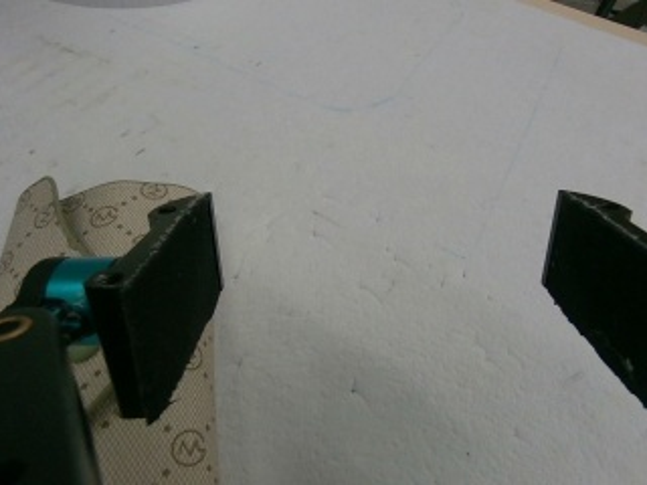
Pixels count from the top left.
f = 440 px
Please tell me the depth of the spot at pixel [405, 275] as seen from the camera. [millimeters] Reply in plain English.
The spot at pixel [405, 275] sits about 167 mm away.
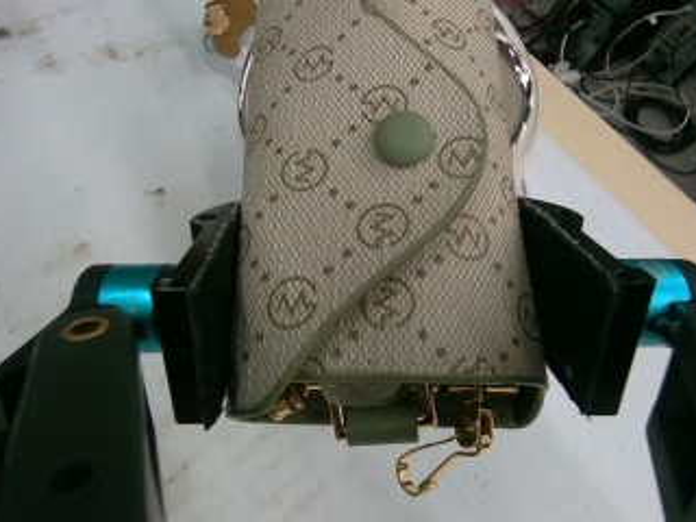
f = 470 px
Please tell me the depth of the pouch located at [377, 205] as seen from the camera. [millimeters] Reply in plain English.
The pouch located at [377, 205] sits about 93 mm away.
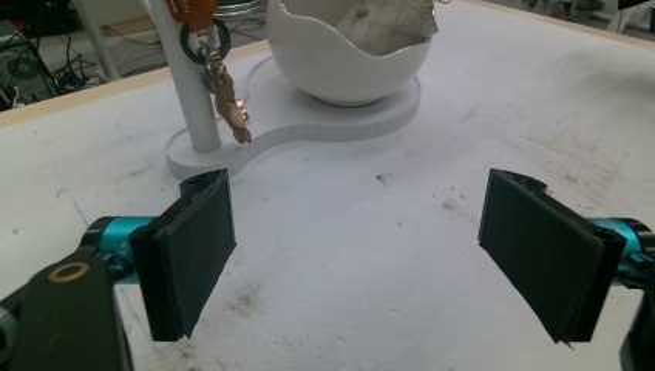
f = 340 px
Please tell me the depth of the copper-coloured key located at [230, 105] as seen from the camera. [millimeters] Reply in plain English.
The copper-coloured key located at [230, 105] sits about 219 mm away.
